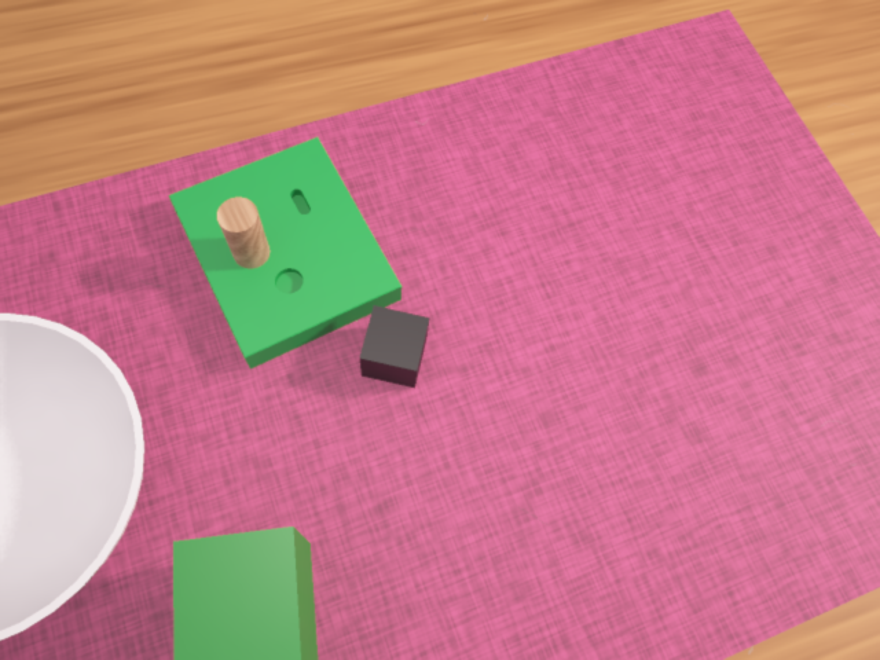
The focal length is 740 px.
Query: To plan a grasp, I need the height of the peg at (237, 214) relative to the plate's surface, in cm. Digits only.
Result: 3.6
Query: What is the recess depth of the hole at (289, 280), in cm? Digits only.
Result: 0.4
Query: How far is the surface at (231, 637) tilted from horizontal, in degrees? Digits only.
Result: 0
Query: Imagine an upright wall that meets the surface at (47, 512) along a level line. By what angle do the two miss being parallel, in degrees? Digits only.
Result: 90
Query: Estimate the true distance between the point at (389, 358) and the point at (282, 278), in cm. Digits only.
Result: 7.1
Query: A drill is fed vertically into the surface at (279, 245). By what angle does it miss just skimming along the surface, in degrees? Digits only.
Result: 90
